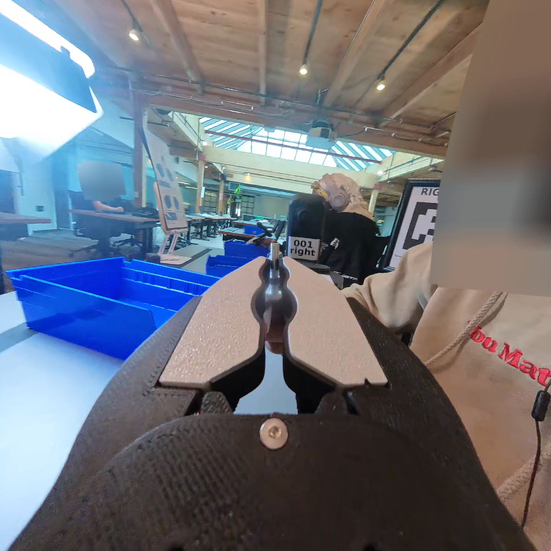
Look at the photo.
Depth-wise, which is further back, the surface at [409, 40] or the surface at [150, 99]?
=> The surface at [150, 99]
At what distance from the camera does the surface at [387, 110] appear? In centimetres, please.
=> Roughly 442 centimeters
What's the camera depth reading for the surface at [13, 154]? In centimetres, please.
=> Roughly 49 centimeters
